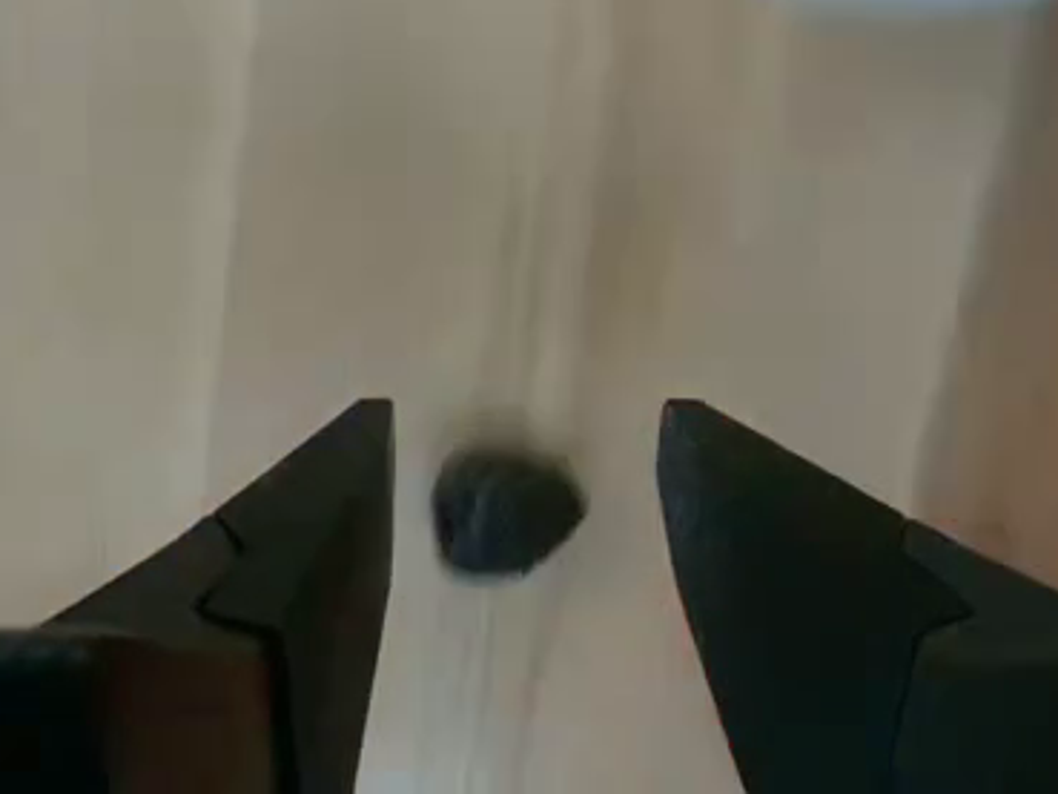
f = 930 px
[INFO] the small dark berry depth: 166 millimeters
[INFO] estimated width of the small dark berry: 29 millimeters
